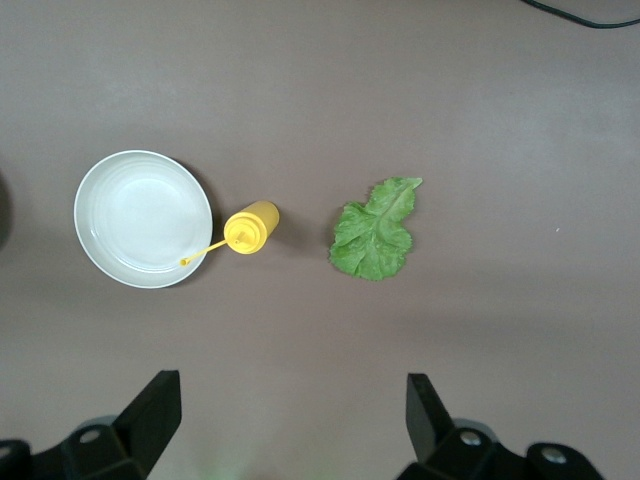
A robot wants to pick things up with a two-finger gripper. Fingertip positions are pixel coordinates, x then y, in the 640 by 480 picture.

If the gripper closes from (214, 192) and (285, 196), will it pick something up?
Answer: No

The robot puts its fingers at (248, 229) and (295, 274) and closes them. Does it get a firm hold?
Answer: No

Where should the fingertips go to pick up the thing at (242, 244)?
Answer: [[229, 208], [268, 252]]

